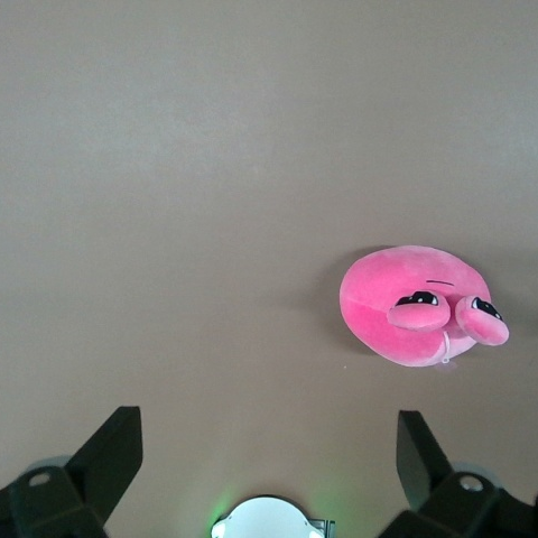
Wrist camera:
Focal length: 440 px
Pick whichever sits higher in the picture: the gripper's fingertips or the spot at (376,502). the gripper's fingertips
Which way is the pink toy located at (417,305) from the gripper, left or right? right
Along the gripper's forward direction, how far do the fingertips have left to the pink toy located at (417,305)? 29.0 centimetres
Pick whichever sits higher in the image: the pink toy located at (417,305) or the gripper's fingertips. the pink toy located at (417,305)
